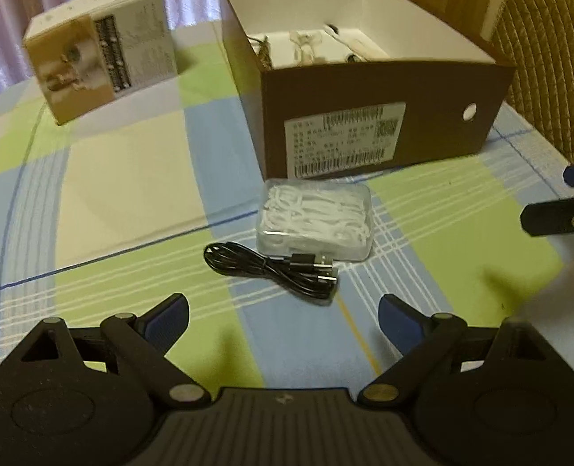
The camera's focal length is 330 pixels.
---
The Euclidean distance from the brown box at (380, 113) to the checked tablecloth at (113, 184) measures 25.4 centimetres.
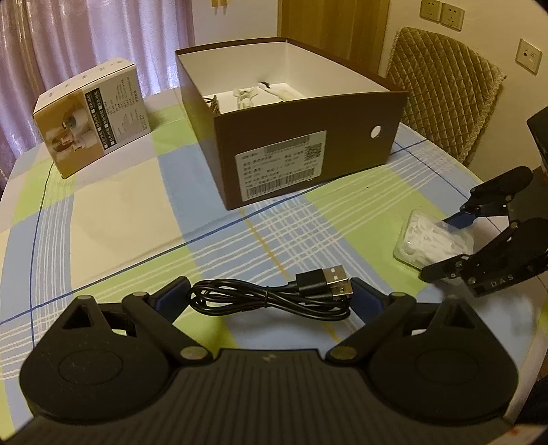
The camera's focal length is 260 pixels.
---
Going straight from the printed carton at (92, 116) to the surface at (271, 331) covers 39.0 centimetres.
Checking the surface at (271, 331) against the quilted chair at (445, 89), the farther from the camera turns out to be the quilted chair at (445, 89).
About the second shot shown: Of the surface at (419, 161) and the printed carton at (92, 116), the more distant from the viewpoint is the surface at (419, 161).
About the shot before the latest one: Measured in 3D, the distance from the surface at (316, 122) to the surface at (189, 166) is 13.6 centimetres.
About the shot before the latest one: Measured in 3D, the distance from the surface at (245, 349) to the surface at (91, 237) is 16.8 centimetres.
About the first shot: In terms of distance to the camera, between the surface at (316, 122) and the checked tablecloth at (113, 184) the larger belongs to the checked tablecloth at (113, 184).
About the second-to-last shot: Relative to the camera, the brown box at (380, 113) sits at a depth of 24.2 centimetres.
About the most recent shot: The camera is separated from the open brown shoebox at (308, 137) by 25.2 centimetres.
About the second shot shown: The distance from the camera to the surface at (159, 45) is 104.5 centimetres.
